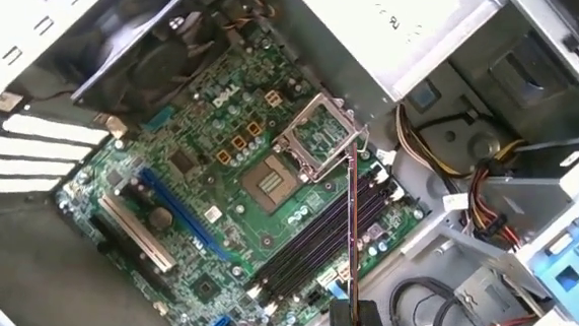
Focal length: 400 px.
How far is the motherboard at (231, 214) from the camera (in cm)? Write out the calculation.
Actual span ≈ 24.4 cm
Edge pixels: (142, 291), (349, 115)
Apparent span = √((349 - 142)² + (291 - 115)²) = 272 px
Depth = focal length × actual span / apparent span = 400 × 24.4 / 272 = 35.9 cm
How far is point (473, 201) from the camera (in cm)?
32.9
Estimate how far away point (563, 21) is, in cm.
20.3
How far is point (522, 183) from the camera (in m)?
0.258
